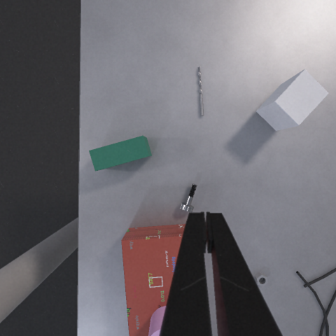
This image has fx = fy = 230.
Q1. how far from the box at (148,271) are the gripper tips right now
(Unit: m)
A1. 0.211m

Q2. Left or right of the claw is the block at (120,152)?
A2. left

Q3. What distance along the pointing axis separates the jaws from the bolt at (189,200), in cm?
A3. 16.2cm

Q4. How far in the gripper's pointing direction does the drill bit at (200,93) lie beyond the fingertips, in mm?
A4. 248mm

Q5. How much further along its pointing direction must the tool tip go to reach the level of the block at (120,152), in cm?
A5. 16.6cm

